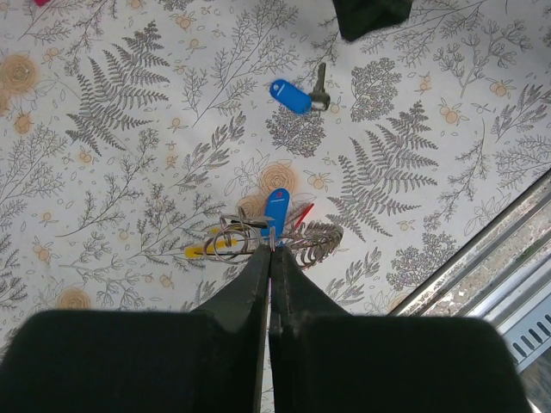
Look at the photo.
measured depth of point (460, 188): 35 cm
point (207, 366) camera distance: 3 cm
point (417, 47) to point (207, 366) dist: 40 cm
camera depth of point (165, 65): 36 cm
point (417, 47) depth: 35 cm
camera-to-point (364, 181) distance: 35 cm
